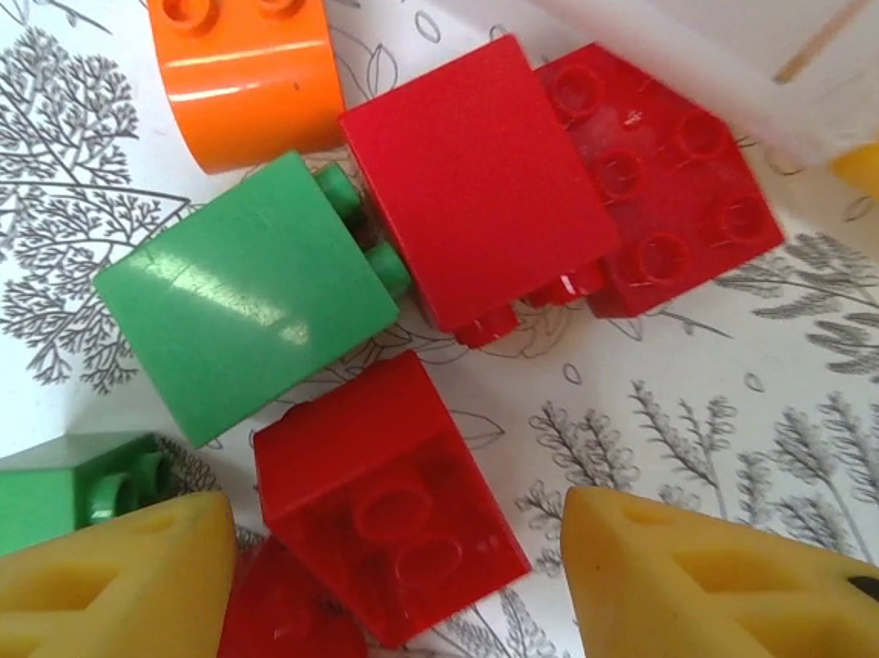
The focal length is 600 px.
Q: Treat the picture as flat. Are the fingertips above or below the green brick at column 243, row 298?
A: below
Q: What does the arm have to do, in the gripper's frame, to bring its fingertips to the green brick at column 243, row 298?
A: left by 0.9 inches, up by 1.2 inches, forward by 0.5 inches
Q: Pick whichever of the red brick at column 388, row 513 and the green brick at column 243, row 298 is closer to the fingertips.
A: red brick
